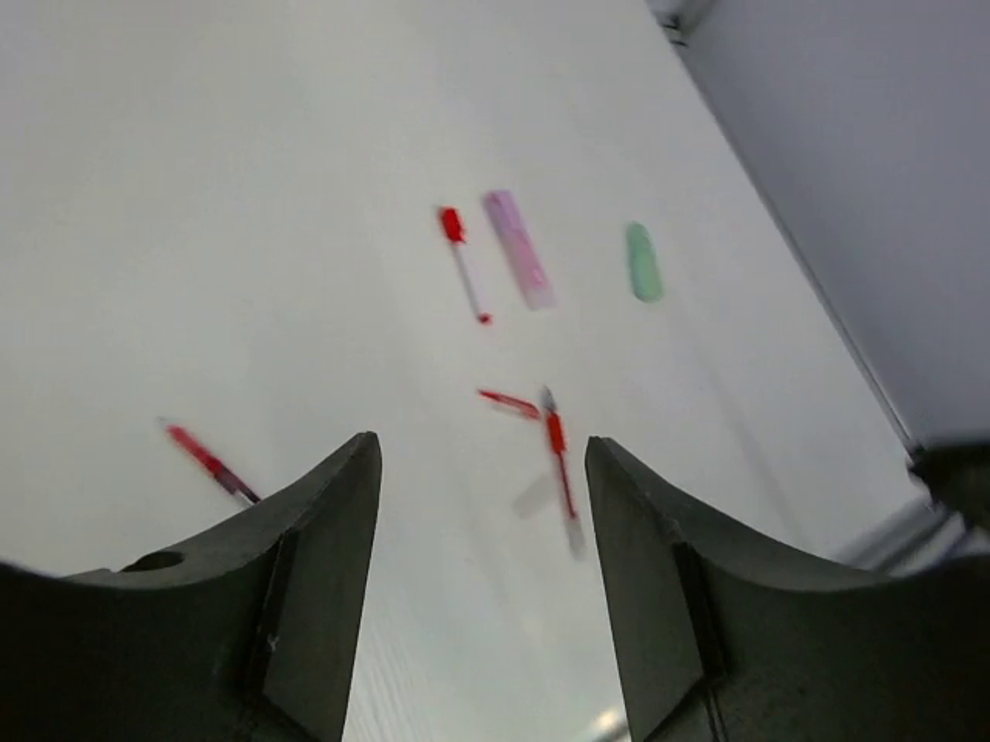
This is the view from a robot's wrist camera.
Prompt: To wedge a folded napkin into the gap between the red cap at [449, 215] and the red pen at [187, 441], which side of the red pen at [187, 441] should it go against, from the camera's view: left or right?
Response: right

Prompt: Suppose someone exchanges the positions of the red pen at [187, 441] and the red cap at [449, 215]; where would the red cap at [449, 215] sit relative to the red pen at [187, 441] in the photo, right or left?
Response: left

